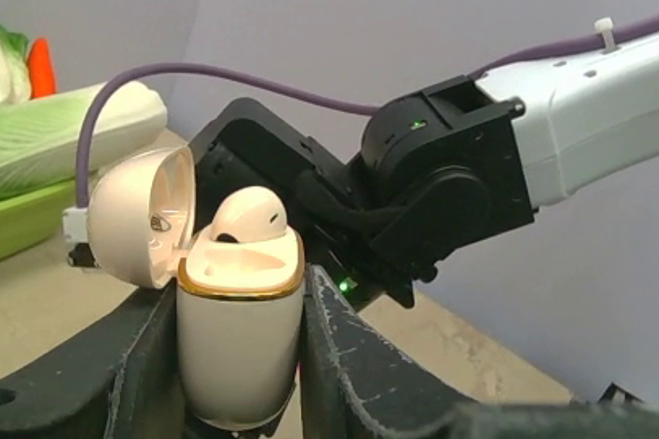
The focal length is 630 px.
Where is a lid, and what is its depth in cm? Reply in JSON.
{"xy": [141, 213], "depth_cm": 10.2}
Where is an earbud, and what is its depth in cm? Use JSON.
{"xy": [253, 216], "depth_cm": 12.9}
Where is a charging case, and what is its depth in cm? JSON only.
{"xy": [238, 292], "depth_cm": 10.3}
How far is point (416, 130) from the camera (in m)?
0.286
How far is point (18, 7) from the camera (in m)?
0.727
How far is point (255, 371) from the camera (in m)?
0.106
